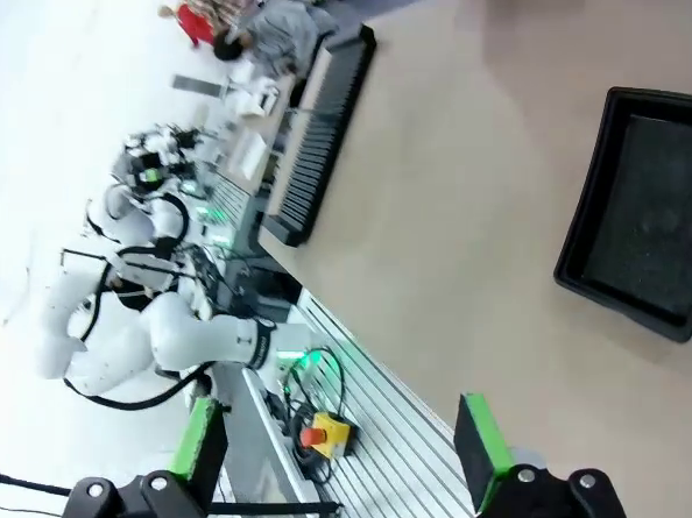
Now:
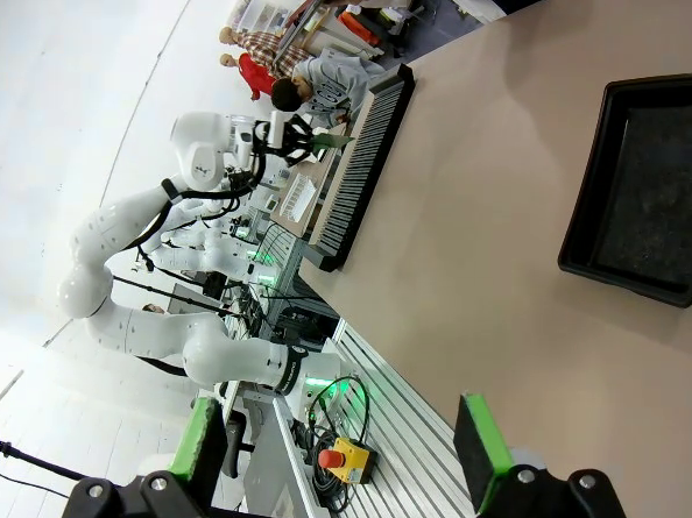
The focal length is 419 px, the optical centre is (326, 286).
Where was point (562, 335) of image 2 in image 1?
[554, 346]
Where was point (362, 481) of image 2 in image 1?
[345, 454]
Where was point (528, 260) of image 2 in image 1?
[516, 261]
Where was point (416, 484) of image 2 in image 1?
[399, 458]
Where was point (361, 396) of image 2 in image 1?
[335, 367]
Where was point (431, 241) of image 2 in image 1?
[407, 226]
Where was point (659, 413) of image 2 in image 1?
[649, 433]
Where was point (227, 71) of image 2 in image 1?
[166, 23]
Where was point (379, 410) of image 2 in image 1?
[354, 382]
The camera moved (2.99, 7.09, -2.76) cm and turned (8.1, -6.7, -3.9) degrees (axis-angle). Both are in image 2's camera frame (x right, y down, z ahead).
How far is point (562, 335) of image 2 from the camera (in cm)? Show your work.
Same point in image 1: (554, 346)
Lens distortion: too large to triangulate
Depth by eye ≈ 32.8 cm
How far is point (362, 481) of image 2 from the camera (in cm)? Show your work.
Same point in image 1: (345, 454)
Lens distortion: too large to triangulate
Depth by eye ≈ 80.7 cm
